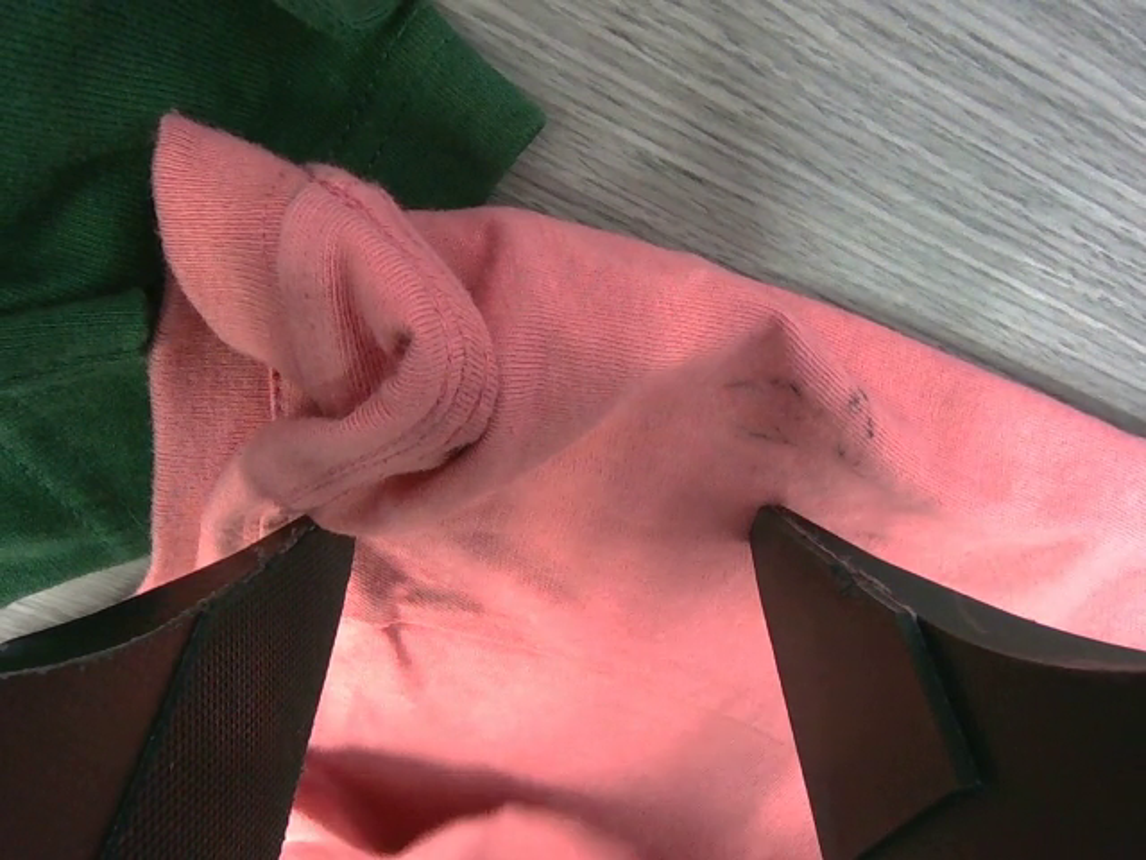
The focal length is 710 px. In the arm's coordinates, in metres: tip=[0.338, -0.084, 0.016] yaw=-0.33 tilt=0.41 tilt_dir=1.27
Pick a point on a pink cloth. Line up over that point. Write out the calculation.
Pink cloth: pixel (609, 466)
Spot straight below the gripper: (558, 520)
Error right in the image: about 0.010 m
Error up in the image: about 0.016 m
Image right, in the arm's axes = (cos(yaw), sin(yaw)) = (cos(-0.33), sin(-0.33)) = (0.946, -0.324)
Image up, in the arm's axes = (-sin(yaw), cos(yaw)) = (0.324, 0.946)
Move = error right * image right + error up * image up = 0.010 * (0.946, -0.324) + 0.016 * (0.324, 0.946) = (0.015, 0.012) m
Goal = tip + move = (0.338, -0.084) + (0.015, 0.012) = (0.353, -0.072) m
Distance to move = sqrt(0.015^2 + 0.012^2) = 0.019 m
Lined up before moving (within 0.02 m)? 0.019 < 0.02, so yes
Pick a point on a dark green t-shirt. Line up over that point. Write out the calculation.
Dark green t-shirt: pixel (108, 215)
Spot straight below the gripper: (558, 520)
Error right in the image: about -0.056 m
Error up in the image: about 0.068 m
Image right, in the arm's axes = (cos(yaw), sin(yaw)) = (cos(-0.33), sin(-0.33)) = (0.946, -0.324)
Image up, in the arm's axes = (-sin(yaw), cos(yaw)) = (0.324, 0.946)
Move = error right * image right + error up * image up = -0.056 * (0.946, -0.324) + 0.068 * (0.324, 0.946) = (-0.031, 0.082) m
Goal = tip + move = (0.338, -0.084) + (-0.031, 0.082) = (0.307, -0.002) m
Distance to move = sqrt((-0.031)^2 + 0.082^2) = 0.088 m
Lined up before moving (within 0.02 m)? 0.088 >= 0.02, so no
